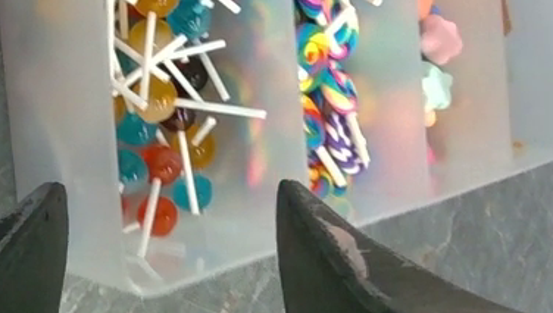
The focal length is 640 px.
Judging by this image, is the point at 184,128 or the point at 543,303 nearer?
the point at 184,128

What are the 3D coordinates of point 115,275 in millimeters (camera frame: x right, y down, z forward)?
(-40, 30, 156)

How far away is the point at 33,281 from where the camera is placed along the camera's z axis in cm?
10.7

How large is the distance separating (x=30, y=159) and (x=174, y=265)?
0.171 ft

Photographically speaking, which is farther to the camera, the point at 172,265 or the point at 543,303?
the point at 543,303

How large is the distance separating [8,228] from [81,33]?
0.204 ft

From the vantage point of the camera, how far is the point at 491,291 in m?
0.419

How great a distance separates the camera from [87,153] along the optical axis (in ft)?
0.509

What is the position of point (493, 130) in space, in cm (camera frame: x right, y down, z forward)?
(10.0, -1.3, 31.7)

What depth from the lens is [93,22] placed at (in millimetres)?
146

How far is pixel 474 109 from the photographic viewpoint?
0.318m

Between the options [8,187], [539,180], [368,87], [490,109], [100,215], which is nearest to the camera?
[100,215]

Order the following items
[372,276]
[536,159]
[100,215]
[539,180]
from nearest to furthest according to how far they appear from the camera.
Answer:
[372,276] < [100,215] < [536,159] < [539,180]

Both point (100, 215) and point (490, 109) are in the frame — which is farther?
point (490, 109)

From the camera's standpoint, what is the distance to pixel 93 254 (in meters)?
0.160

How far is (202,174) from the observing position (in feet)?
0.725

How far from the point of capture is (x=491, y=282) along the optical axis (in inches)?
16.50

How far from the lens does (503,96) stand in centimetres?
31.5

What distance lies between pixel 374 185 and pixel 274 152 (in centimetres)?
6.6

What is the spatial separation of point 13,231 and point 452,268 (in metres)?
0.318

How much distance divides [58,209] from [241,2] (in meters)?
0.101

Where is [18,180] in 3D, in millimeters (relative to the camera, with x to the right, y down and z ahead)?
(-78, 7, 184)
